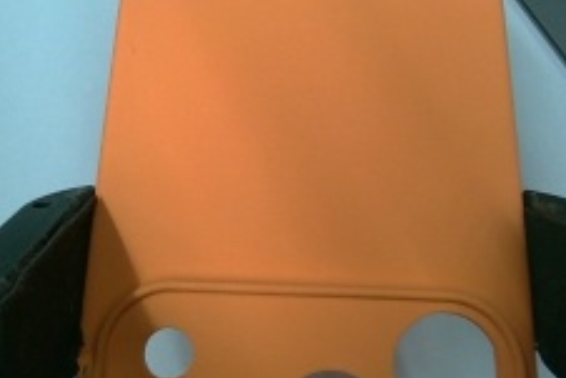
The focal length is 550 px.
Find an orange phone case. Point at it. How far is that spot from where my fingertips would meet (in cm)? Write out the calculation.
Where the fingertips would meet: pixel (292, 209), depth ≈ 11.2 cm
Orange phone case: pixel (311, 209), depth ≈ 8.3 cm
Forward = object depth - fingertip depth = 8.3 - 11.2 = -2.9 cm
Right of the fingertips ≈ 0.1 cm
Down from the fingertips ≈ -0.2 cm
Total distance = sqrt(forward^2 + right^2 + down^2) = sqrt((-2.9)^2 + 0.1^2 + (-0.2)^2) = 2.9 cm
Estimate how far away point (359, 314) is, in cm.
7.9
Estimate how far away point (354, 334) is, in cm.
7.8
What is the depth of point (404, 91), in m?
0.09
